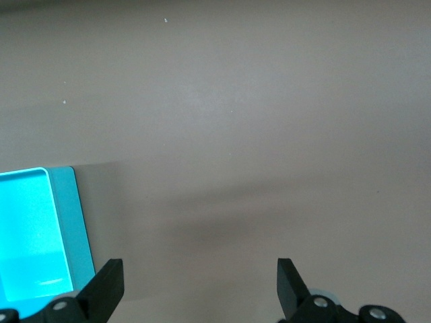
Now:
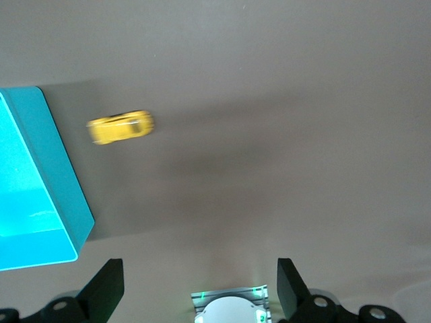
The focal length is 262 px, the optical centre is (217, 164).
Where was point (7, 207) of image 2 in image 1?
[20, 271]
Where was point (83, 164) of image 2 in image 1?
[96, 232]
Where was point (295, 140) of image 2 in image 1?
[278, 214]
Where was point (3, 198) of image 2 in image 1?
[20, 262]
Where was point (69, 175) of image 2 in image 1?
[82, 241]
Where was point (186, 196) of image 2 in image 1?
[183, 264]
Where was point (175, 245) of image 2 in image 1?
[170, 316]
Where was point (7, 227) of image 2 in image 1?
[15, 292]
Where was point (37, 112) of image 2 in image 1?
[68, 187]
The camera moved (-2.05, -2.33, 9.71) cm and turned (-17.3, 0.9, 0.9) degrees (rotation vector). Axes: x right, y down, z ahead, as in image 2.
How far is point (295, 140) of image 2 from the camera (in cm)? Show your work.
Same point in image 1: (278, 214)
Lens distortion: small
With the camera's turn undone = (278, 214) rotated by (17.3, -0.9, -0.9) degrees = (273, 133)
Shift in x = 273 - 295 = -22 px
Pixels from centre = 273 - 217 = 56 px
Depth = (focal length × move right - pixels from centre × move ahead) / shift = (262 × (-2.05) - 56 × 9.71) / (-22) = (-537.1 - 543.76) / (-22) = -1080.86 / (-22) = 49.1 cm
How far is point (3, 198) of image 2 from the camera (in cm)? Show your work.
Same point in image 1: (20, 262)
Lens distortion: small
With the camera's turn undone = (20, 262) rotated by (17.3, -0.9, -0.9) degrees = (27, 182)
Shift in x = 27 - 3 = 24 px
Pixels from centre = 27 - 217 = -190 px
Depth = (focal length × move right - pixels from centre × move ahead) / shift = (262 × (-2.05) - (-190) × 9.71) / 24 = (-537.1 - (-1844.9)) / 24 = 1307.8 / 24 = 54.5 cm
